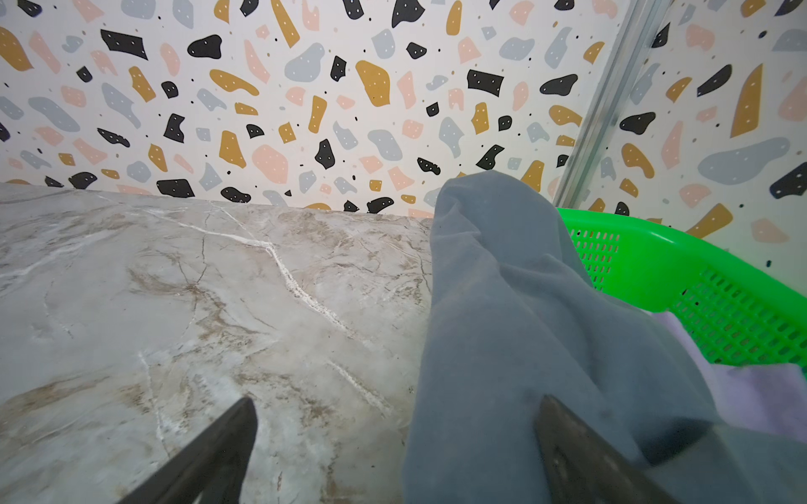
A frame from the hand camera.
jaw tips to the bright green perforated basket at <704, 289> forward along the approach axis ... 15.6 cm
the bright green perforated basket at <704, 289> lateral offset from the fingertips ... right 29.1 cm
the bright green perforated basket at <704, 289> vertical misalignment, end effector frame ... down 6.3 cm
